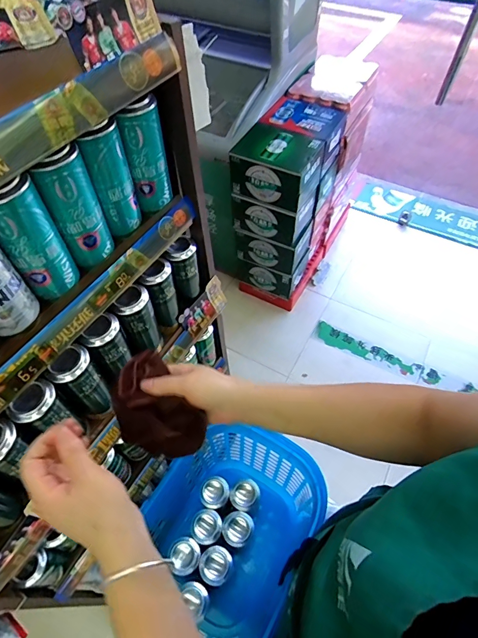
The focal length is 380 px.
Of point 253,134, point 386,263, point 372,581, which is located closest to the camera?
point 372,581

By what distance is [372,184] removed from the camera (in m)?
2.611

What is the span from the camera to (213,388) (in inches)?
17.68

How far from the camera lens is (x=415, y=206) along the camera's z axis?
2.352 meters

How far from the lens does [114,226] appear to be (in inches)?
20.89

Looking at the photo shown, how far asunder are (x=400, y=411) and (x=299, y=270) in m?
1.465

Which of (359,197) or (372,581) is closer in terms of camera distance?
(372,581)

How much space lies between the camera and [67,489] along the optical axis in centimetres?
33.5

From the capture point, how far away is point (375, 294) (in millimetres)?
2135

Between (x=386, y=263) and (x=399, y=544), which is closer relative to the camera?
(x=399, y=544)

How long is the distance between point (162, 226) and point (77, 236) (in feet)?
0.484

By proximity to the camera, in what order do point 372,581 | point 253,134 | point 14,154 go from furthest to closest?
point 253,134
point 14,154
point 372,581

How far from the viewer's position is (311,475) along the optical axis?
765 mm

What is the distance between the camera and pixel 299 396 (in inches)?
17.65

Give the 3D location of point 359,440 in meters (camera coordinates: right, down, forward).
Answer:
(0.140, 0.141, 0.436)

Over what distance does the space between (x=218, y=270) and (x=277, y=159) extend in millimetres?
748

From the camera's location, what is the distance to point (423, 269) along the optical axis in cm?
221.3

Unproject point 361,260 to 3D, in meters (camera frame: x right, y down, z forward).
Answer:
(0.721, -0.346, 2.214)

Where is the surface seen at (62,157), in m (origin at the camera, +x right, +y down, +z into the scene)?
(-0.192, -0.176, 0.410)

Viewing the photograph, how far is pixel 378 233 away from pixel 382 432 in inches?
82.36

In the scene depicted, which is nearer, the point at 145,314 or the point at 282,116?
the point at 145,314

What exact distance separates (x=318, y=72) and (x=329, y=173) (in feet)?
1.608

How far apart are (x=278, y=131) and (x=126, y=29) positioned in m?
1.100
